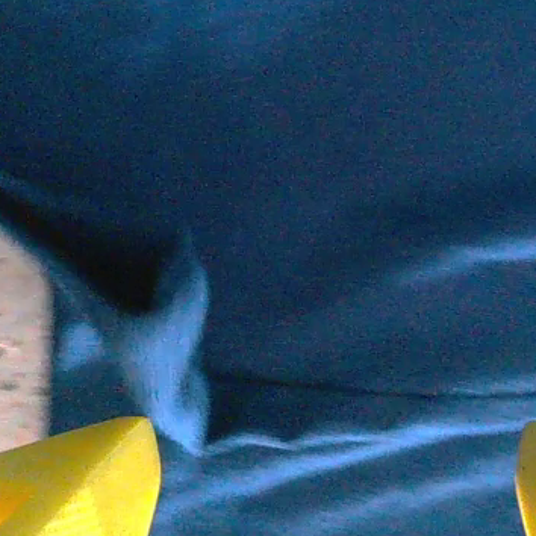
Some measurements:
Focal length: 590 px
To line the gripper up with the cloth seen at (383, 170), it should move 1.0 cm to the right and 2.8 cm up.
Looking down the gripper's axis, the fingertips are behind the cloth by 5.1 cm.
